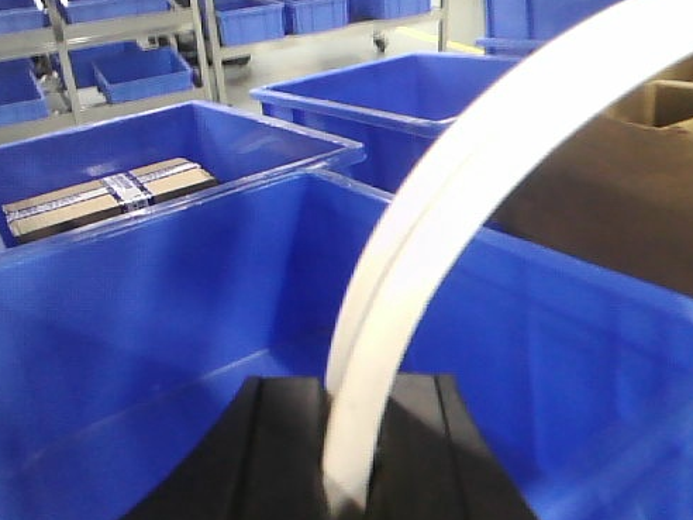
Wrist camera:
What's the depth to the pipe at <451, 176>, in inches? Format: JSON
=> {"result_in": 4.0}
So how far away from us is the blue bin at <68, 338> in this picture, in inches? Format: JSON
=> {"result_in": 21.9}
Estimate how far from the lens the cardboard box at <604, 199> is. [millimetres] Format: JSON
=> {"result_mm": 625}
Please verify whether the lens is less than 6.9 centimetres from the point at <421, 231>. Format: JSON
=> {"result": false}
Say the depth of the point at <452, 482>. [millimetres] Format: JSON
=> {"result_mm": 89}
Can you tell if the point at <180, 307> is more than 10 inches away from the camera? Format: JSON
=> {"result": true}
